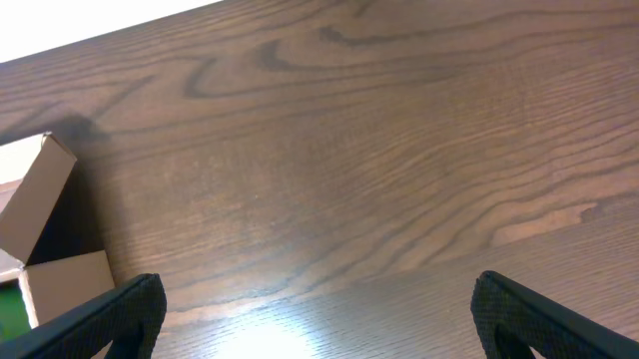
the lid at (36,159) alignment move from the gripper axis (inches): 10.6 left; 1.6 down
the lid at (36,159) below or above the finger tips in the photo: above
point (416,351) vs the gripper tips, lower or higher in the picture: lower
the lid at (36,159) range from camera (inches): 12.1
